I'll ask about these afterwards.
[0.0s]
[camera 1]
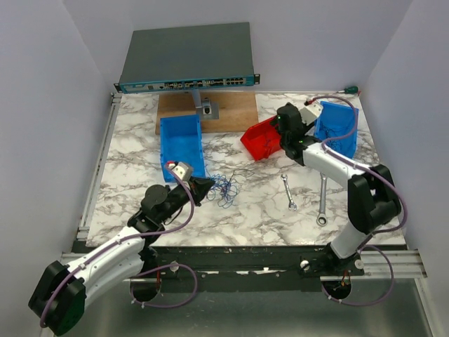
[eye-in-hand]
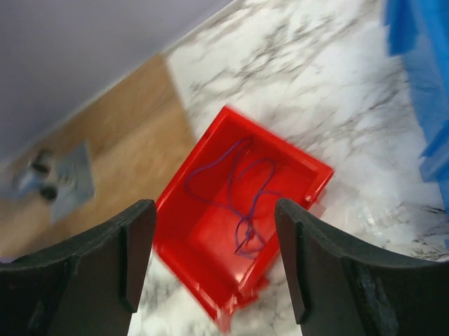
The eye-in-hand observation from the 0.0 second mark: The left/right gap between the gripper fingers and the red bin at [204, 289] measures 1.5 cm to the left.
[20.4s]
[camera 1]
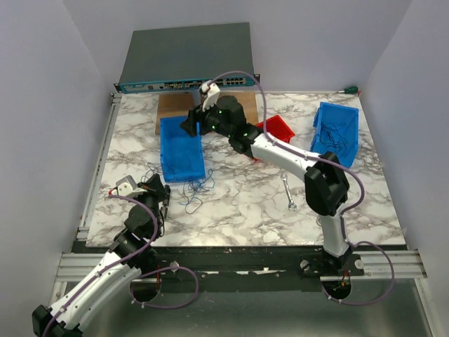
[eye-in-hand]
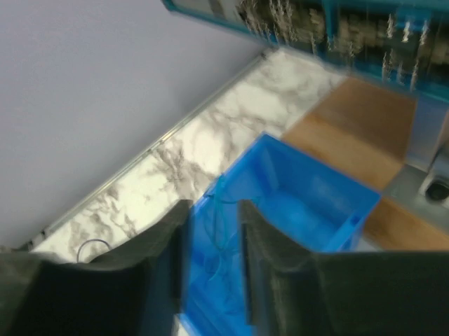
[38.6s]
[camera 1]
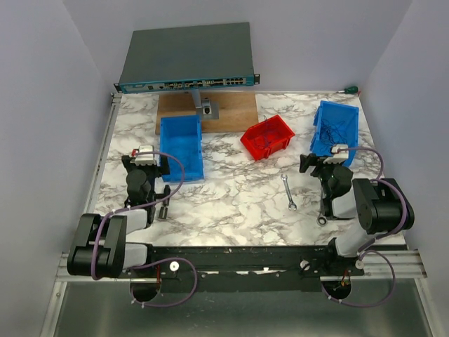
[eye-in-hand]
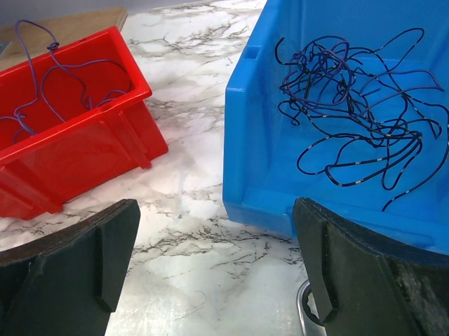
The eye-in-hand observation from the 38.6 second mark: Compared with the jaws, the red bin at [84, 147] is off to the left.
